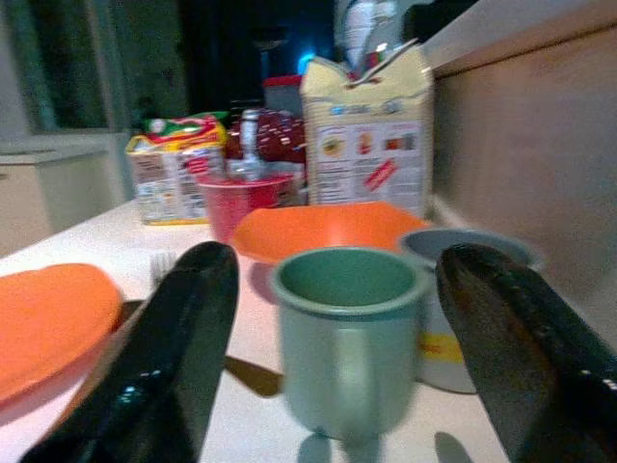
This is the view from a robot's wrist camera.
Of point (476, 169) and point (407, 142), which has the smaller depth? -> Point (476, 169).
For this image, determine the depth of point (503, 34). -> 0.247 m.
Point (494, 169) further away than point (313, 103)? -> Nope.
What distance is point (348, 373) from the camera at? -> 0.162 m.
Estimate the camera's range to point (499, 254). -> 0.087 m.
